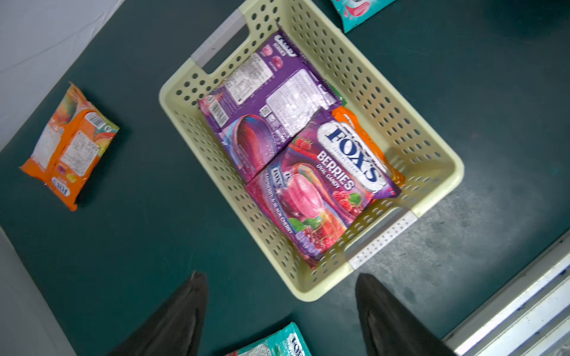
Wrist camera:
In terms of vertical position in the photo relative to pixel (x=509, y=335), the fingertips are further up.
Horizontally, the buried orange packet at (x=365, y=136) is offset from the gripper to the right.
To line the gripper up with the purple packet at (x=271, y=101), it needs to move 14 mm to the left.
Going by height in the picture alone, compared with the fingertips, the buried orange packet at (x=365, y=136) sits higher.
